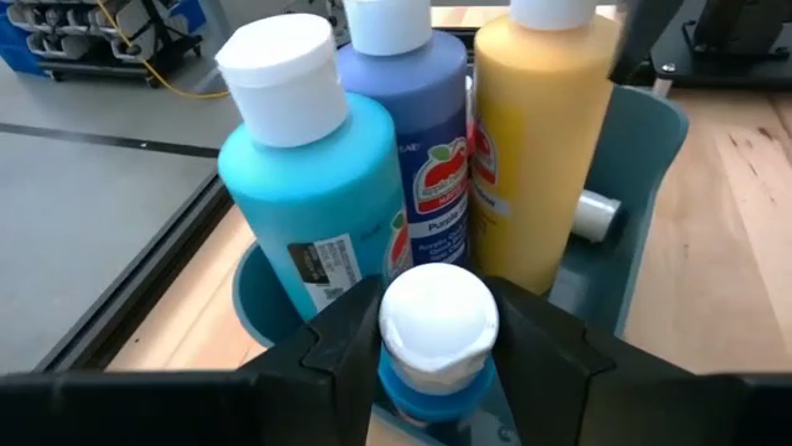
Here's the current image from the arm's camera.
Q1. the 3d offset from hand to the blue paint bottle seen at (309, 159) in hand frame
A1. Left by 32 mm; up by 37 mm; forward by 2 mm.

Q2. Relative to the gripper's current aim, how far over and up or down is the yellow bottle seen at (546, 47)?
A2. Right by 37 mm; up by 66 mm.

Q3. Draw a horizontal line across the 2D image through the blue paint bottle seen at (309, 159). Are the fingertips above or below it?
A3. Below.

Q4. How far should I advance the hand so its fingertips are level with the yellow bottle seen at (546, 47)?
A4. Around 44 mm.

